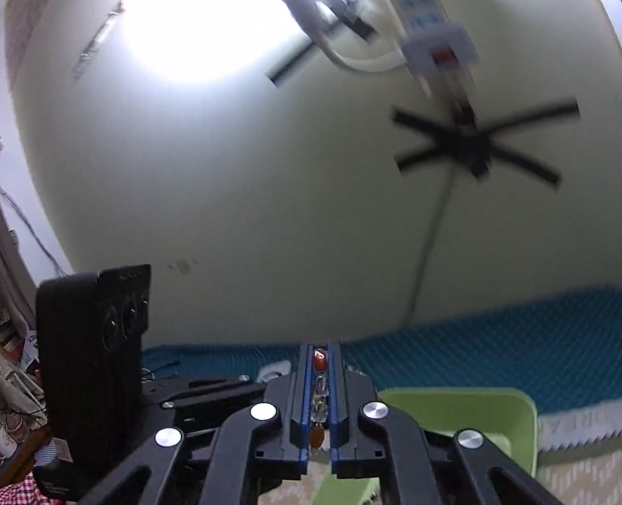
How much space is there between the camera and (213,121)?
0.369 metres

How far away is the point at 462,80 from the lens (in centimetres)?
22.3

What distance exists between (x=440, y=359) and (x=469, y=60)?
32.9 cm

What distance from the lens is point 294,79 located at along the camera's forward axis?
0.309m

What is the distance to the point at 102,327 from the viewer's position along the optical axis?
84mm

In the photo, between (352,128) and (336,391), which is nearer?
(336,391)

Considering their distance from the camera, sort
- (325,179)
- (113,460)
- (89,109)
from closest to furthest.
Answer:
(113,460)
(325,179)
(89,109)

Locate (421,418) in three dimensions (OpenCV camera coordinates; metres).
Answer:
(0.105, 0.157, 0.246)

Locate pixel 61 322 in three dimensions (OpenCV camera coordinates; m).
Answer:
(-0.076, 0.019, 0.068)

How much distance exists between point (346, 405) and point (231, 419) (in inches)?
1.28

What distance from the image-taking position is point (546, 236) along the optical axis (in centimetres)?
27.3

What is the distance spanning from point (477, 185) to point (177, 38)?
440mm

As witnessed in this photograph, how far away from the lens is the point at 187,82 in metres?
0.354

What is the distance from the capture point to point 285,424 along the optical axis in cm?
7.4

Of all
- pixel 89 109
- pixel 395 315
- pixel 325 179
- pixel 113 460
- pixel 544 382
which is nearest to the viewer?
pixel 113 460

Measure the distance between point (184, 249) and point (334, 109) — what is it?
0.340 metres

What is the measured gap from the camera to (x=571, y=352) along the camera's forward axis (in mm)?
235

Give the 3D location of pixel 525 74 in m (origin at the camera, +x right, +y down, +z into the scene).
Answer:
(0.214, -0.188, 0.213)

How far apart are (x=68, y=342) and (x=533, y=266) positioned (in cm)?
40.7

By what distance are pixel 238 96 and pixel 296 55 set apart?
0.091 metres

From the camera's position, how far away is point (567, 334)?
0.253 meters

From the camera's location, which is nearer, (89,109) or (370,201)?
(370,201)

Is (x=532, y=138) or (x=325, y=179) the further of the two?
(x=325, y=179)
